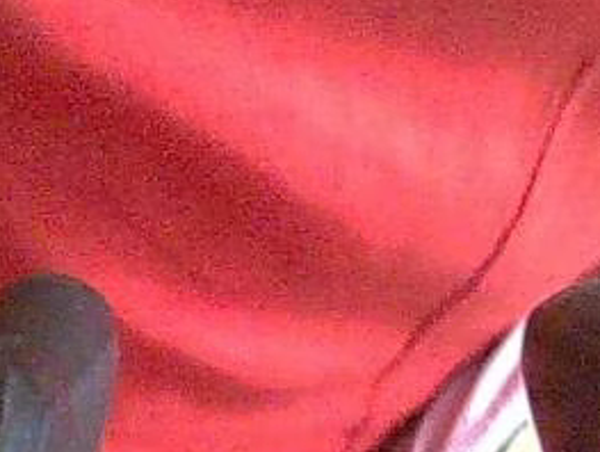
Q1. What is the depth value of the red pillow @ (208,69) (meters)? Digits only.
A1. 0.141

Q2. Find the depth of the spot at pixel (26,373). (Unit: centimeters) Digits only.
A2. 7.6

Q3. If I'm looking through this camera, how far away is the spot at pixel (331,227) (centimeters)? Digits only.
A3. 19.8

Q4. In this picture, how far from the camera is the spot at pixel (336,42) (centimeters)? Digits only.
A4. 15.3

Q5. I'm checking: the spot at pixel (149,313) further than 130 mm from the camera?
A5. yes

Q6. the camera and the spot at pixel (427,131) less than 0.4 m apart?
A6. yes

